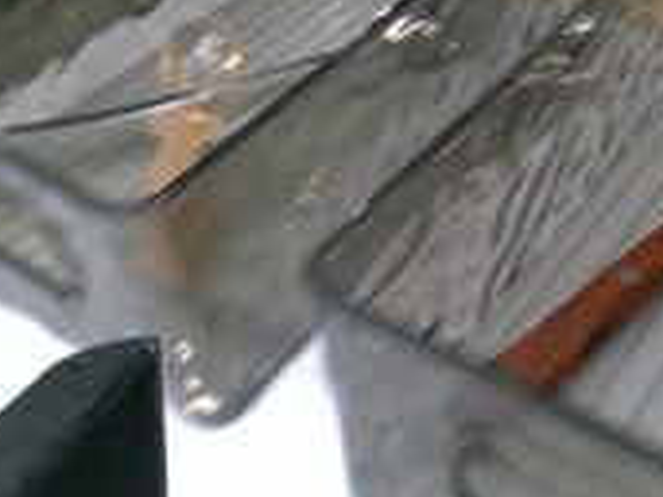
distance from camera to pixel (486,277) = 220 mm
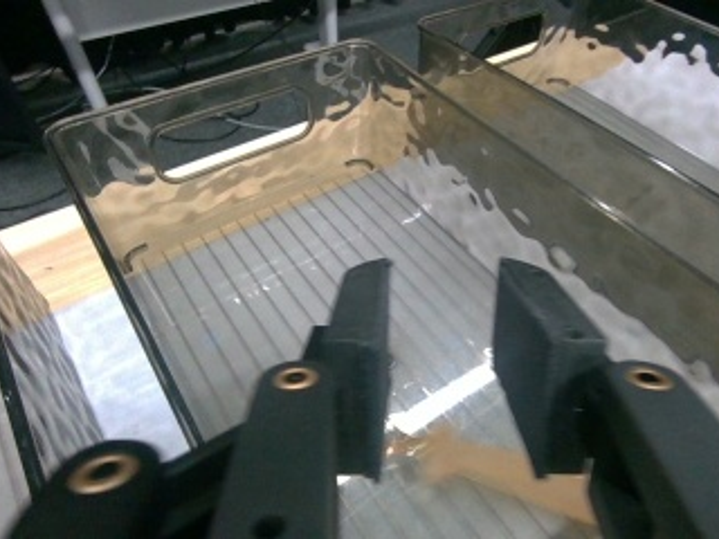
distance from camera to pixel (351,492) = 178 mm
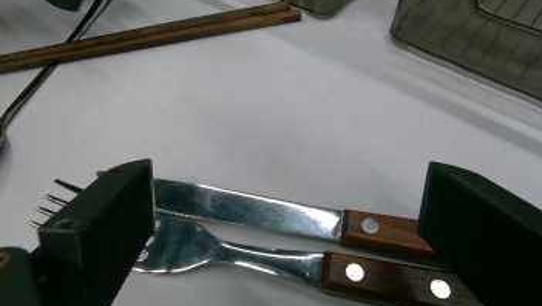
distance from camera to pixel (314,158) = 152 mm
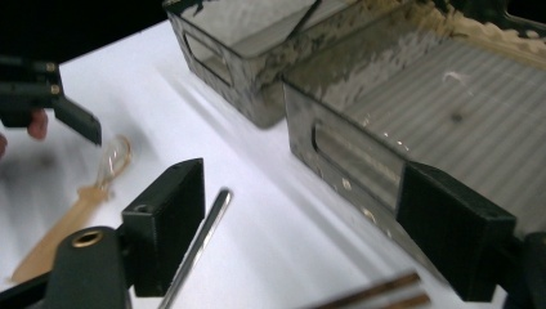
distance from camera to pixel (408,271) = 170 mm
